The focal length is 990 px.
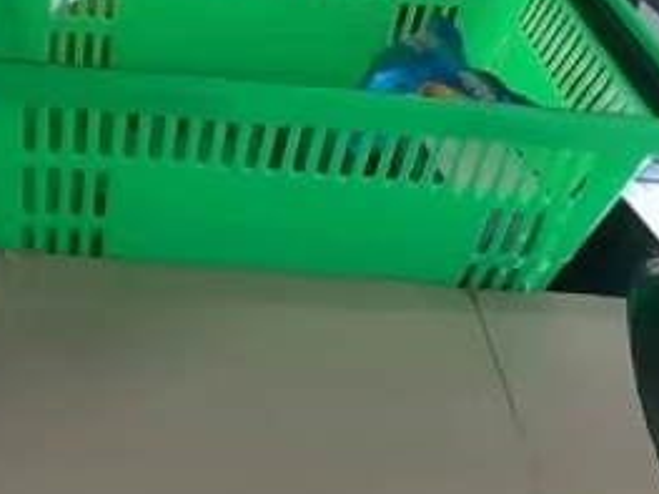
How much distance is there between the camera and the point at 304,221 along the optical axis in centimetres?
48.9

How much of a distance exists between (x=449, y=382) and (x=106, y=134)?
0.642 feet

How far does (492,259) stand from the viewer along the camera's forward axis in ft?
1.703

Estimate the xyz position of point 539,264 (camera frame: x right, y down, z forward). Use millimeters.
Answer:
(106, 9, 525)

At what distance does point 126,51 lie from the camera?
69.3cm

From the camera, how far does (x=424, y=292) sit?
518 millimetres

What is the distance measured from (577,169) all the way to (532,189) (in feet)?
0.073

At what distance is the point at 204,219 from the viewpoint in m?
0.483

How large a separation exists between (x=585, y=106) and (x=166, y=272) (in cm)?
26.0

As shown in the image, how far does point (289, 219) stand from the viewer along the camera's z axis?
487 mm

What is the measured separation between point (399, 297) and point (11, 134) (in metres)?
0.208

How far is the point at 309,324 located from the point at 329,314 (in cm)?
1.3

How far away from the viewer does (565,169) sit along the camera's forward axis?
485 mm

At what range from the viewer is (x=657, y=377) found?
0.101 meters

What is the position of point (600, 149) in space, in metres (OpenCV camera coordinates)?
(0.124, -0.045, 0.476)

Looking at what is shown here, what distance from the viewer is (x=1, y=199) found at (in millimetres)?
467

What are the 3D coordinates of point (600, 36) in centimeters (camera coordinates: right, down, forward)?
(15.0, -11.8, 57.2)
